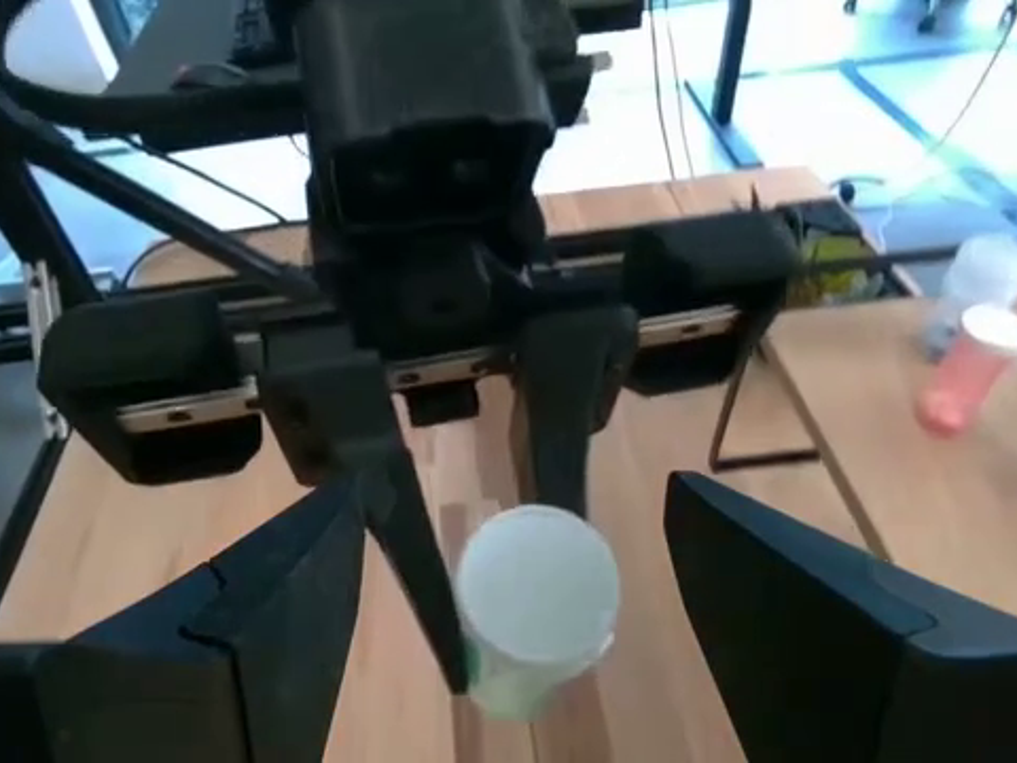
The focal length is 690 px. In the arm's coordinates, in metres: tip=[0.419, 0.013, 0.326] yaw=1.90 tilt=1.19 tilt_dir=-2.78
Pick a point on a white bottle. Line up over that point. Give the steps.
White bottle: pixel (990, 272)
Where the gripper would land: (530, 536)
Gap right in the picture ~ 0.234 m
Gap up in the picture ~ 0.212 m
Picture right, in the arm's axes = (cos(yaw), sin(yaw)) = (cos(1.90), sin(1.90)) = (-0.323, 0.946)
Picture up, in the arm's axes = (-sin(yaw), cos(yaw)) = (-0.946, -0.323)
Move = gap right * picture right + gap up * picture up = 0.234 * (-0.323, 0.946) + 0.212 * (-0.946, -0.323) = (-0.276, 0.153) m
New position = tip + move = (0.419, 0.013) + (-0.276, 0.153) = (0.143, 0.166) m
Distance to move = sqrt((-0.276)**2 + 0.153**2) = 0.316 m
Lined up before moving (within 0.02 m)? 0.316 >= 0.02, so no
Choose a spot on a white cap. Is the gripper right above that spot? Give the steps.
White cap: pixel (994, 327)
Where the gripper would land: (530, 536)
Gap right in the picture ~ 0.210 m
Gap up in the picture ~ 0.166 m
Picture right, in the arm's axes = (cos(yaw), sin(yaw)) = (cos(1.90), sin(1.90)) = (-0.323, 0.946)
Picture up, in the arm's axes = (-sin(yaw), cos(yaw)) = (-0.946, -0.323)
Move = gap right * picture right + gap up * picture up = 0.210 * (-0.323, 0.946) + 0.166 * (-0.946, -0.323) = (-0.225, 0.145) m
New position = tip + move = (0.419, 0.013) + (-0.225, 0.145) = (0.194, 0.158) m
Distance to move = sqrt((-0.225)**2 + 0.145**2) = 0.268 m
Lined up (within 0.02 m)? 0.268 >= 0.02, so no
